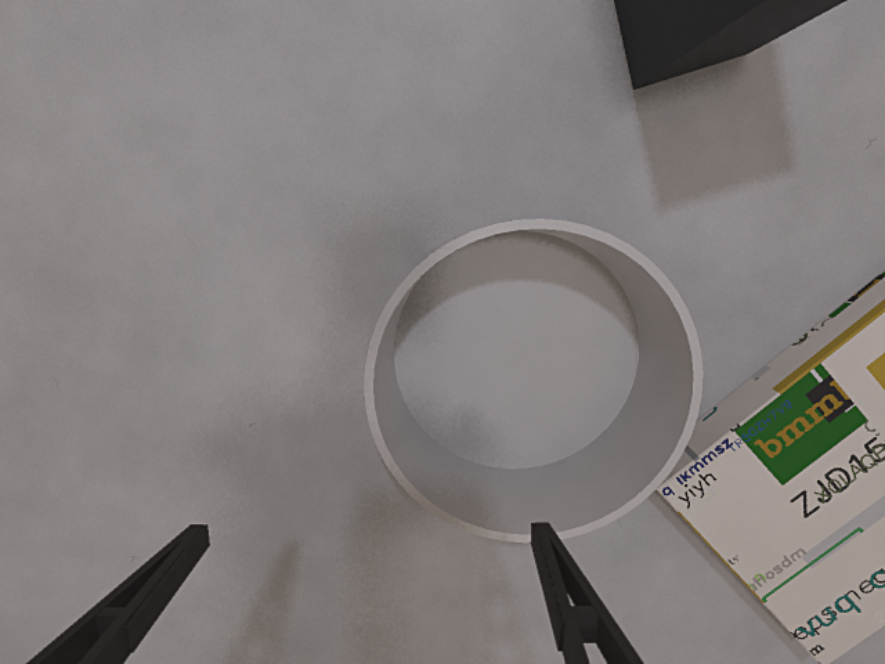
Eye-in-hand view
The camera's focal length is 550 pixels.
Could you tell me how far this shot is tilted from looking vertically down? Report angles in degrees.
about 12°
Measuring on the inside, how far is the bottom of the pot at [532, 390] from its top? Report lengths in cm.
about 4.8 centimeters
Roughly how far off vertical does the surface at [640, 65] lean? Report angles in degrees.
about 0°
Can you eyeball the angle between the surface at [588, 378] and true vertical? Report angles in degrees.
about 90°
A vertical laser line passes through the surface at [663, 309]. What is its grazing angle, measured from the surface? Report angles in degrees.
about 2°
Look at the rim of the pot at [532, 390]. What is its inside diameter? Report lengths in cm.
about 10.8 centimeters
